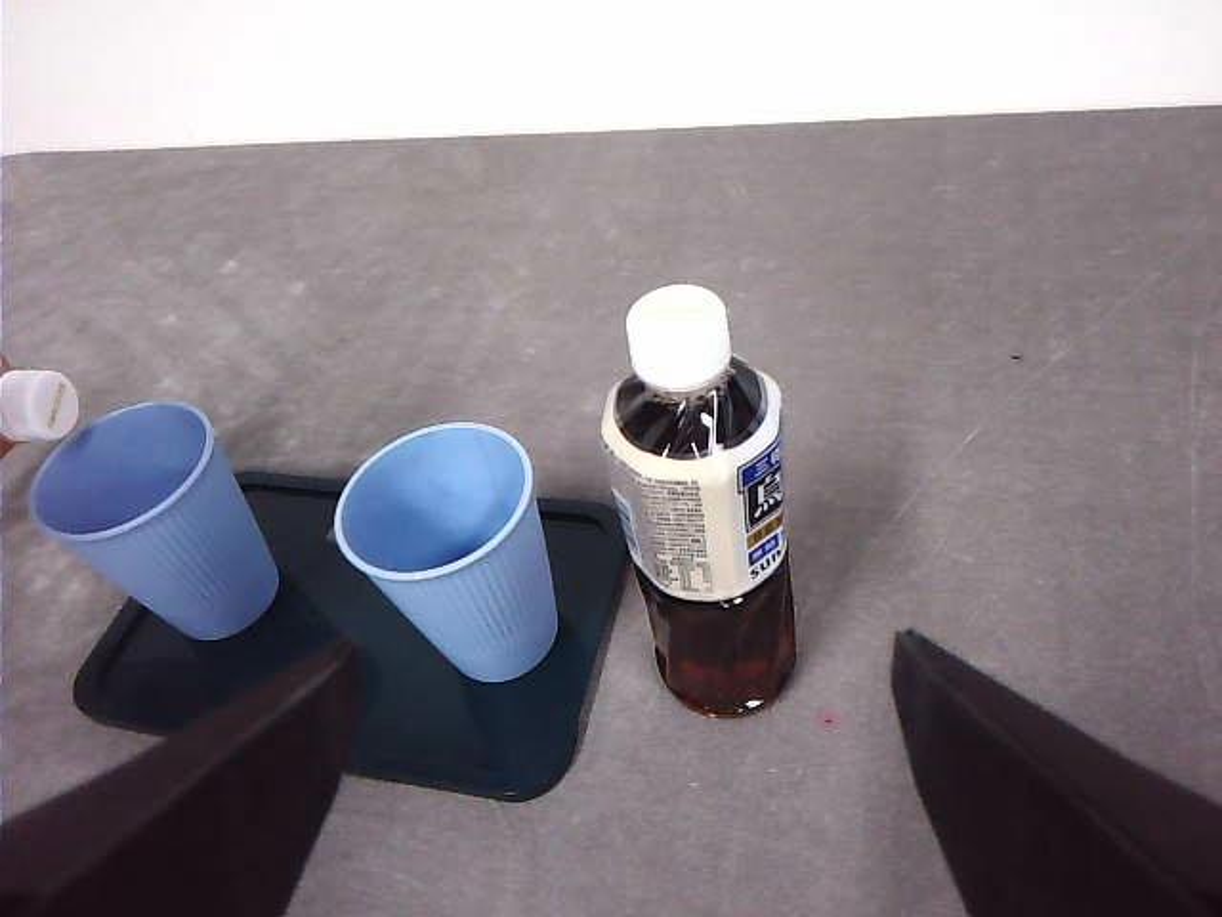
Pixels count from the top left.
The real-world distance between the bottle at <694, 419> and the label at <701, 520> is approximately 3.6 cm.
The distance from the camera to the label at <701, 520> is 28.1 cm.
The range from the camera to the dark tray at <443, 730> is 39.6 cm.
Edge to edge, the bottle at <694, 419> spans 5.6 cm.
